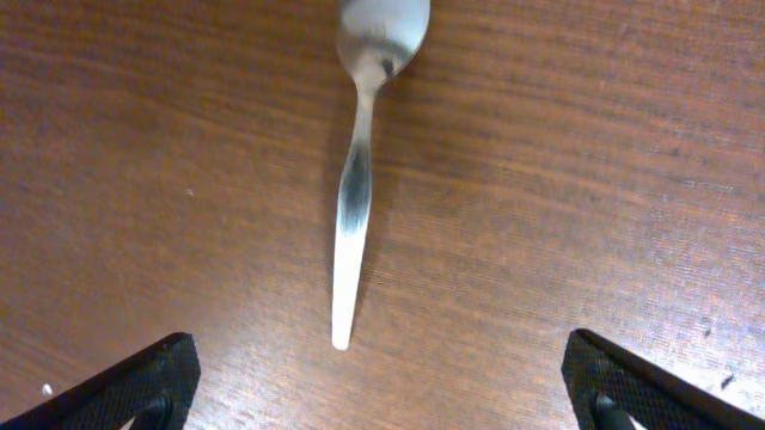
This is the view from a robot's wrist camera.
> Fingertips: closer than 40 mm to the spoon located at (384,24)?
No
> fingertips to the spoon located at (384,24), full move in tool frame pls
1 mm to the right; 73 mm up; 58 mm forward
